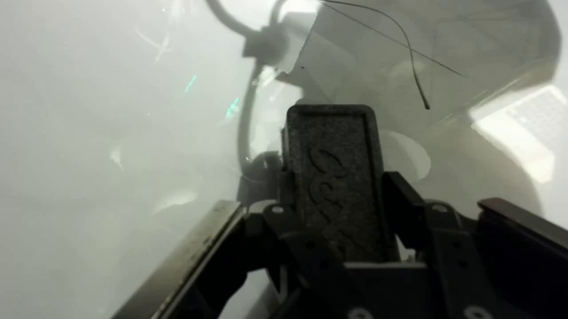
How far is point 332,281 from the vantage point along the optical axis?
0.079 m

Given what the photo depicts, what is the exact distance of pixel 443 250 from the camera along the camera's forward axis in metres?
0.094

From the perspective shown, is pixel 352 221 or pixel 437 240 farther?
pixel 352 221

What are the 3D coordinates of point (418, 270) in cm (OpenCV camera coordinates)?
(3.9, 3.2, 9.5)

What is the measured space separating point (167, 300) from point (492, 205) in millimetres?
119

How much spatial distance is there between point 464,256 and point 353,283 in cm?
3.7

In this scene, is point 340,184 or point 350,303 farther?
point 340,184

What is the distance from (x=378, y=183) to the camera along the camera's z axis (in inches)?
6.35

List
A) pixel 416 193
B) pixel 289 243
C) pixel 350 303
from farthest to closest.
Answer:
1. pixel 416 193
2. pixel 289 243
3. pixel 350 303

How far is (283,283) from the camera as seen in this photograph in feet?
0.352

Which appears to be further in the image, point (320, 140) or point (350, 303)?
point (320, 140)

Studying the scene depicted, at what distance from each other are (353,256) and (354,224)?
15 millimetres

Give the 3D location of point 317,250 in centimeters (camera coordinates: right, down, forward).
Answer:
(1.0, 2.6, 9.3)

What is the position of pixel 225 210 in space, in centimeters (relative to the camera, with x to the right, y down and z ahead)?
(-2.1, 1.9, 11.8)

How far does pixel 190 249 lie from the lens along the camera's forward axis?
9.8cm

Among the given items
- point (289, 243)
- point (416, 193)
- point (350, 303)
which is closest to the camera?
point (350, 303)

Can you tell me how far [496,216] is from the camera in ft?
0.385

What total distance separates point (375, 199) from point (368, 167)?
0.72 inches

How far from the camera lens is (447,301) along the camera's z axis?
0.074 meters

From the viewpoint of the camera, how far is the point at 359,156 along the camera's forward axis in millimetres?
170

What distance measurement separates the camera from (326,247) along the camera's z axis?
0.095 m

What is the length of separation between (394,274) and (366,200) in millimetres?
68
